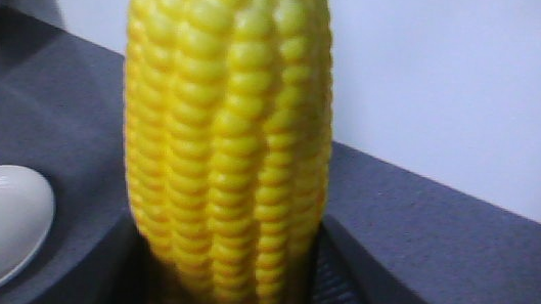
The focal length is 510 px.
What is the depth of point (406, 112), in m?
0.57
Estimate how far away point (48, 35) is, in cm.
97.6
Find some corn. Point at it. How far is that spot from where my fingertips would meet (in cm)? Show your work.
Where the fingertips would meet: at (231, 250), depth ≈ 12.0 cm
Corn: at (227, 96), depth ≈ 7.8 cm
Ahead = object depth - fingertip depth = 7.8 - 12.0 = -4.2 cm
Right of the fingertips ≈ -0.1 cm
Down from the fingertips ≈ -3.4 cm
Total distance = √(ahead² + right² + down²) = √((-4.2)² + (-0.1)² + (-3.4)²) = 5.4 cm
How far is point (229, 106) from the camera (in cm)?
7.9
